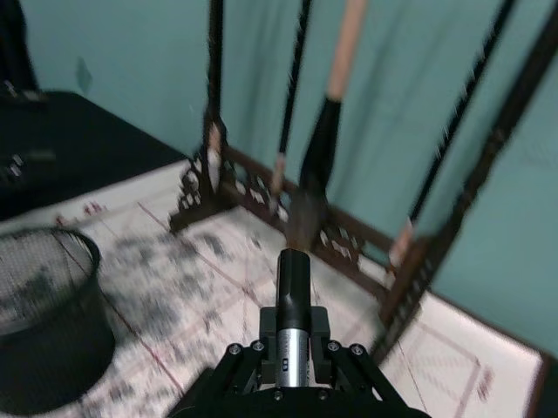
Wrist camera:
Depth reading at point (107, 347) in metres? Return JSON. -> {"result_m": 0.255}
Distance of point (107, 347) relative to point (546, 200) in metres? Return JSON. -> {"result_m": 0.371}
What's the z-distance of point (71, 12) from the camera in metres? Return JSON. -> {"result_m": 0.624}
Which is closer to where the photo was taken from, point (546, 200) or point (102, 124)? Return JSON. -> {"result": "point (546, 200)"}
What depth would a depth sensor at the camera report for point (81, 117) in metres? Return JSON. -> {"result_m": 0.623}
In three-dimensional space, how far apart are point (71, 12) and point (449, 105) in metres? Return JSON. -> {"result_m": 0.676}
